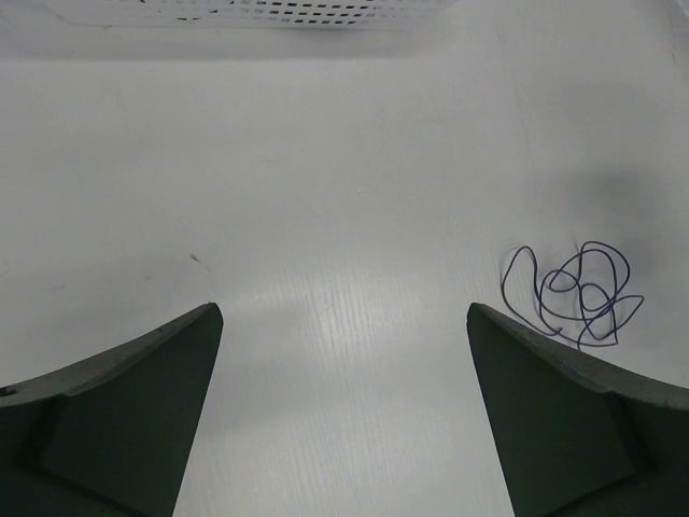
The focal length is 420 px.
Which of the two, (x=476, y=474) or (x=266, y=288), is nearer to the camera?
(x=266, y=288)

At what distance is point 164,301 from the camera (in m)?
0.290

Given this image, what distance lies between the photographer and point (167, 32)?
1.023 ft

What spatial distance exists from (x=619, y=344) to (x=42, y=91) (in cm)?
51.0

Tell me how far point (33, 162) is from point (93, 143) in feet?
0.125

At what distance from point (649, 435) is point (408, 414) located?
0.282 meters

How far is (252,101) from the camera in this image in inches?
12.74

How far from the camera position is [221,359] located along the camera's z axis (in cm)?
29.6

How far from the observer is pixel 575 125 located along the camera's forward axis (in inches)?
15.97

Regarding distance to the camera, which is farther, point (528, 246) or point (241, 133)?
point (528, 246)

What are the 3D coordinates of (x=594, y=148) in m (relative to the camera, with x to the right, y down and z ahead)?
(0.242, -0.114, 0.409)

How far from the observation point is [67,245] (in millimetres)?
278

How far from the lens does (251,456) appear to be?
0.293 m

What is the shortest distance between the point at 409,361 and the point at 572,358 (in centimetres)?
24.5

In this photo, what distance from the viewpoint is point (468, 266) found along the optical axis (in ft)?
1.169

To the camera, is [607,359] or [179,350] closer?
[179,350]

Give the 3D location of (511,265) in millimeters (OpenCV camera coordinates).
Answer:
(143, 0, 367)

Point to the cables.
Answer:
(576,292)
